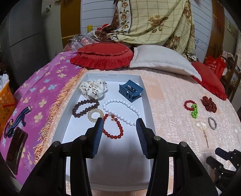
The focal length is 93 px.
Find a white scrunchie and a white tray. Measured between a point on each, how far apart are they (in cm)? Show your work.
White scrunchie: pixel (93, 89), depth ≈ 25.2 cm
White tray: pixel (146, 96), depth ≈ 25.9 cm
Offset across the image ≈ 15.1 cm
Depth offset = 25.9 − 25.2 = 0.7 cm
Distance = √(offset across the image² + depth offset²) = √(15.1² + 0.7²) = 15.1 cm
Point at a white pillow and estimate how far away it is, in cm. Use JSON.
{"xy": [162, 60], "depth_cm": 39.7}
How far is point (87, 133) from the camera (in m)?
0.091
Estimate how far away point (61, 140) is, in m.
0.169
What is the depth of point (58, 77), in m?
0.373
